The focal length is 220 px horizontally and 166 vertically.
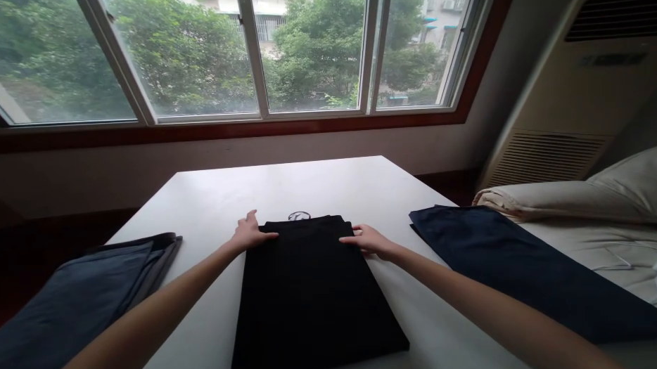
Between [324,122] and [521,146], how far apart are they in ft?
4.759

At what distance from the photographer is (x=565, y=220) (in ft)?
3.657

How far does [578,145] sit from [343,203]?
1.922 meters

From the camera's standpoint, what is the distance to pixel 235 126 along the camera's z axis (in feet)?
4.771

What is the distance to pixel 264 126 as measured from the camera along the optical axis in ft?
5.072

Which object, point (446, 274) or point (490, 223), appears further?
point (490, 223)

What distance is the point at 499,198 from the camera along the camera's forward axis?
120.6cm

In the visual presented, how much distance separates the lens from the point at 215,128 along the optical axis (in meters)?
1.420

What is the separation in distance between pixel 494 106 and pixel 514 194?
115.9 centimetres

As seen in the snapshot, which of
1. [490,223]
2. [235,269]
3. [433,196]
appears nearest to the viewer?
[235,269]

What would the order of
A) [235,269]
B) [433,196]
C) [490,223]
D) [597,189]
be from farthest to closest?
[597,189] → [433,196] → [490,223] → [235,269]

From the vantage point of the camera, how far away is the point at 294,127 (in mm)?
1666

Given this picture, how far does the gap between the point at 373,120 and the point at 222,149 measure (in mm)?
1237

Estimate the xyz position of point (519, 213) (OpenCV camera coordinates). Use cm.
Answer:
(93.3, 18.4, 114.9)

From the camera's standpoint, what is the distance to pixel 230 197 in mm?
691

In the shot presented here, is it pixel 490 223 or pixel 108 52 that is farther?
pixel 108 52

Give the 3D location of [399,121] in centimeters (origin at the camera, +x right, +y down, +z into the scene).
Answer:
(61.0, -72.9, 186.2)

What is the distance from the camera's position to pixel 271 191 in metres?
0.718

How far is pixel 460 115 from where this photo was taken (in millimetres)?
1839

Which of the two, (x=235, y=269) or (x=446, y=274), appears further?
(x=235, y=269)

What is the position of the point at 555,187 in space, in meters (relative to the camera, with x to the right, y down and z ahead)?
(1.233, 0.014, 1.263)

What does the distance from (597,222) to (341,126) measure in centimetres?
160.8

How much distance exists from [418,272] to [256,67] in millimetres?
1436
